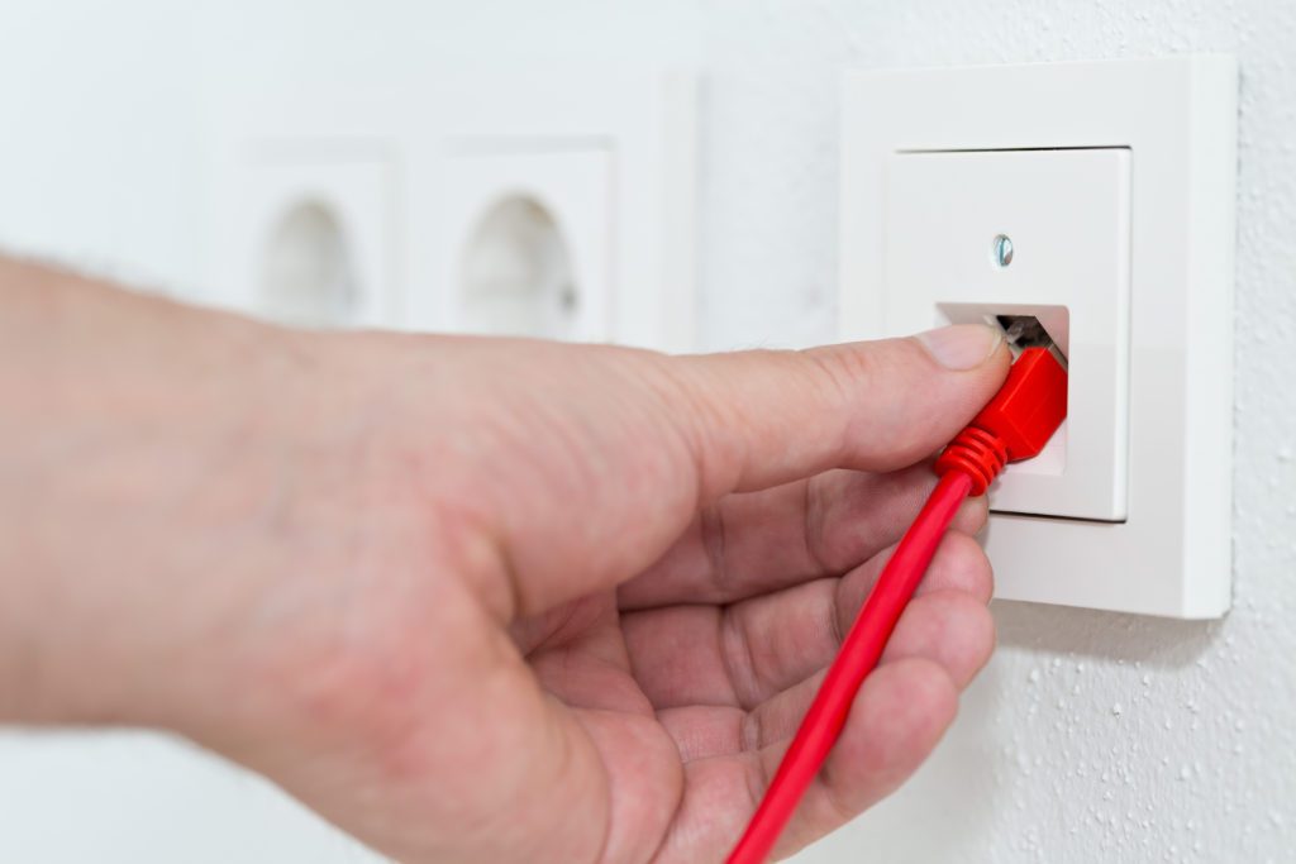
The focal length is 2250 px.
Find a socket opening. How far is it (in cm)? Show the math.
Position in the image: (1019, 338)
Endpoints: (1005, 304), (1066, 469)
Apparent size = sqrt((1066 - 1005)^2 + (469 - 304)^2) = 176 px
Real size: about 2.8 cm
Distance from the camera = focal length * real size / apparent size = 2250 * 2.8 / 176 = 35.8 cm
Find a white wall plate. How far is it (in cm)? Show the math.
Position in the image: (1090, 262)
Endpoints: (992, 67), (1183, 615)
Apparent size = sqrt((1183 - 992)^2 + (615 - 67)^2) = 580 px
Real size: about 8.8 cm
Distance from the camera = focal length * real size / apparent size = 2250 * 8.8 / 580 = 34.1 cm
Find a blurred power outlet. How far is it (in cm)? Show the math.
Position in the image: (565, 210)
Endpoints: (453, 329), (692, 77)
Apparent size = sqrt((692 - 453)^2 + (329 - 77)^2) = 347 px
Real size: about 6.5 cm
Distance from the camera = focal length * real size / apparent size = 2250 * 6.5 / 347 = 42.1 cm
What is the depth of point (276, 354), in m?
0.305
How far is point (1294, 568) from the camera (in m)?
0.335
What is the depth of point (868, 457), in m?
0.344
